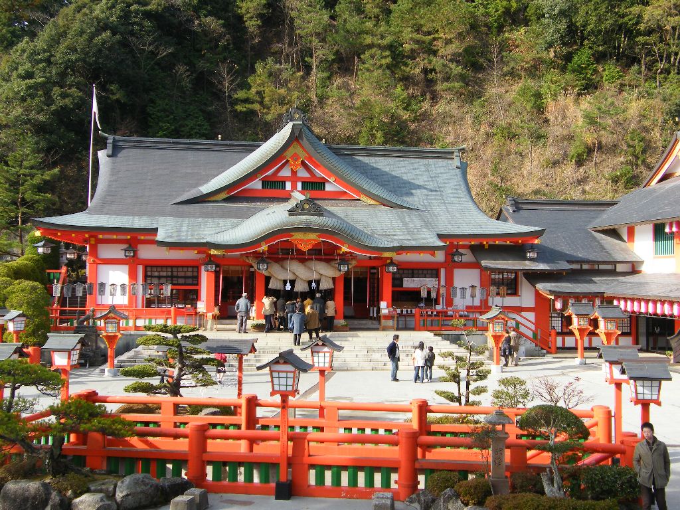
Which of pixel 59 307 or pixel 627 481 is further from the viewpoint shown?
pixel 59 307

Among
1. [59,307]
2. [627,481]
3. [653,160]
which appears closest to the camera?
[627,481]

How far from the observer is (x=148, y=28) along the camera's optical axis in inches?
1676

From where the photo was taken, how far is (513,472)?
7.62 m

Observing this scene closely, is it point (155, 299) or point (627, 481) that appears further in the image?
point (155, 299)

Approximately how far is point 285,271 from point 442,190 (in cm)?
903

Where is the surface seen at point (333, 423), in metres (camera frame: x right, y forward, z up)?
(-0.11, 9.13, -2.58)

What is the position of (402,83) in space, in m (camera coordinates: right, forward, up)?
(5.00, 47.47, 13.68)

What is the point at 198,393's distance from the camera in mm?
13641

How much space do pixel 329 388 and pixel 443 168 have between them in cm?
1604

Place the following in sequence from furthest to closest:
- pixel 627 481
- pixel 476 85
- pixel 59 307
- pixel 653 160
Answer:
pixel 476 85 → pixel 653 160 → pixel 59 307 → pixel 627 481

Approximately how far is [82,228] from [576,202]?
2080 centimetres

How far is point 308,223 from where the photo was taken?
19.5 meters

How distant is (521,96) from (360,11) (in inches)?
606

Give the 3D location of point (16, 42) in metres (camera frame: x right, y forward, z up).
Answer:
(-22.01, 40.56, 14.50)

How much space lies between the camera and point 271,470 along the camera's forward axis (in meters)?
8.35

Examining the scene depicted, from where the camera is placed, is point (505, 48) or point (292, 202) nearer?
point (292, 202)

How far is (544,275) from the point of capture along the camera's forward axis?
2295 cm

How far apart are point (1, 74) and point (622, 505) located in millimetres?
41058

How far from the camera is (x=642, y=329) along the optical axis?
22.6 metres

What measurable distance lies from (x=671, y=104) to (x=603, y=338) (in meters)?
30.3

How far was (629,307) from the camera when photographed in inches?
817

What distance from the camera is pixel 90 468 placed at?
8.39 metres
